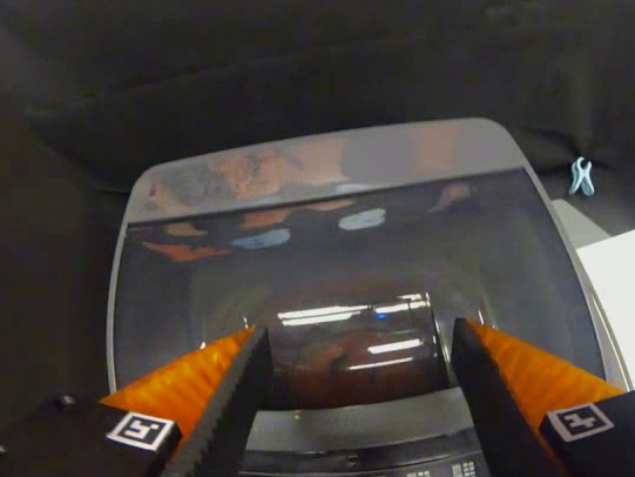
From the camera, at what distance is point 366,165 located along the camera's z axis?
31.8 centimetres

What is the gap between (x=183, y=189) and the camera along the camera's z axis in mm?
341

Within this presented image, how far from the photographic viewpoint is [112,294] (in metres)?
0.303

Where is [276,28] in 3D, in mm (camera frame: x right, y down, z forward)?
(-83, -416, 567)

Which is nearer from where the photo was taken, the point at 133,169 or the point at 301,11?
the point at 301,11

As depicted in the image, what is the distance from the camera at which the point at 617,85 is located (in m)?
0.672

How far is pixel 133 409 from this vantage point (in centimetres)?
9.2

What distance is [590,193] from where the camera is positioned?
100.6 centimetres

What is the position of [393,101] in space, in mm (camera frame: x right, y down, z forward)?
(159, -329, 740)

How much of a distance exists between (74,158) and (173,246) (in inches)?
28.33

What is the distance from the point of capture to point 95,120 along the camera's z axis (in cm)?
70.3

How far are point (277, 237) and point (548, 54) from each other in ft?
2.561

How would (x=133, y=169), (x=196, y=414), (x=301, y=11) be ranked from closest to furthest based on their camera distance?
(x=196, y=414), (x=301, y=11), (x=133, y=169)

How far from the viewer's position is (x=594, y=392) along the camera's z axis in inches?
3.24

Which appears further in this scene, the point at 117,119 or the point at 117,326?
the point at 117,119

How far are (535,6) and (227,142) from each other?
0.754 m

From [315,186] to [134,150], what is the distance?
670mm
